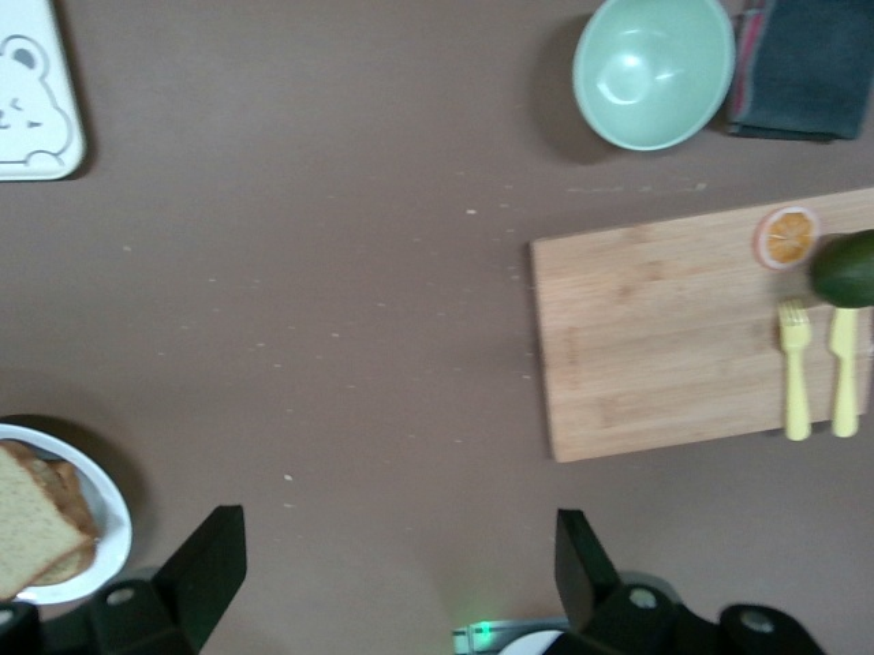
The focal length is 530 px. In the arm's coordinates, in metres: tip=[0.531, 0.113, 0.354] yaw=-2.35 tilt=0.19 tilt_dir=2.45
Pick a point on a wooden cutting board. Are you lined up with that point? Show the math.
Wooden cutting board: pixel (657, 313)
Going straight down, the gripper lands at: (418, 280)
Offset right in the image ≈ 0.227 m
Offset up in the image ≈ -0.033 m
Image right, in the arm's axes = (cos(yaw), sin(yaw)) = (cos(-2.35), sin(-2.35)) = (-0.703, -0.711)
Image up, in the arm's axes = (-sin(yaw), cos(yaw)) = (0.711, -0.703)
Move = offset right × image right + offset up × image up = 0.227 × (-0.703, -0.711) + (-0.033) × (0.711, -0.703) = (-0.183, -0.138) m
New position = tip + move = (0.531, 0.113) + (-0.183, -0.138) = (0.348, -0.025) m
Length of the move = √((-0.183)² + (-0.138)²) = 0.229 m
Lined up (within 0.02 m)? 0.229 ≥ 0.02, so no
